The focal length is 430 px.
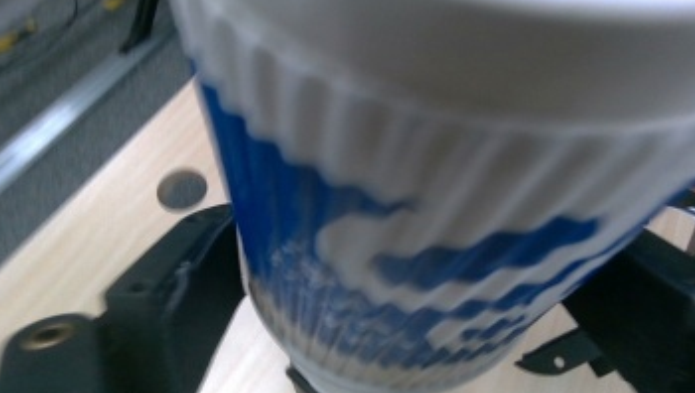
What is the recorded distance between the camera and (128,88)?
51.93 inches

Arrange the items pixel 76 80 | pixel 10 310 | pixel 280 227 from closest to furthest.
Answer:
pixel 280 227, pixel 10 310, pixel 76 80

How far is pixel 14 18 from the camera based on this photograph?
4.690 feet

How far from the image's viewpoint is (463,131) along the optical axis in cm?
4.3

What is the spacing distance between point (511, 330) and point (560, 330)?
0.373 m

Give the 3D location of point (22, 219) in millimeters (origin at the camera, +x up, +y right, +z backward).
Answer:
(-58, -825, -1100)

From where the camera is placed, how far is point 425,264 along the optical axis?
5.8 cm

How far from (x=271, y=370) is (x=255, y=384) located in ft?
0.054

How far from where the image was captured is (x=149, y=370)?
6.7cm

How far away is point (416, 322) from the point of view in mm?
69

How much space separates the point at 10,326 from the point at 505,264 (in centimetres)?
45.7

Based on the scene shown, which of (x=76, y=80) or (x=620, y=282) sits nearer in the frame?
(x=620, y=282)

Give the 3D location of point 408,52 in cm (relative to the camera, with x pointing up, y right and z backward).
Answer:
(1.3, 0.6, -4.0)

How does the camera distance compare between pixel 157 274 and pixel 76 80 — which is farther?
pixel 76 80

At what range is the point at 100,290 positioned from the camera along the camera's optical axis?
391 millimetres

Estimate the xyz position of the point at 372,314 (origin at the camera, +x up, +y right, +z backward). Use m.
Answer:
(-0.019, 0.004, -0.068)

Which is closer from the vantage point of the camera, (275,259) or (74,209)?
(275,259)

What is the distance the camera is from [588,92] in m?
0.041

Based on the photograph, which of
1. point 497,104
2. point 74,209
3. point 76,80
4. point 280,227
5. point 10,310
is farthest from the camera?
point 76,80

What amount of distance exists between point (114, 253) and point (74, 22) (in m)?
1.388

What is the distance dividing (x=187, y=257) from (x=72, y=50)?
163.0cm

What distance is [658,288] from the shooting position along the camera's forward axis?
0.228ft

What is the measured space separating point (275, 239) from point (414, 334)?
1.12 inches
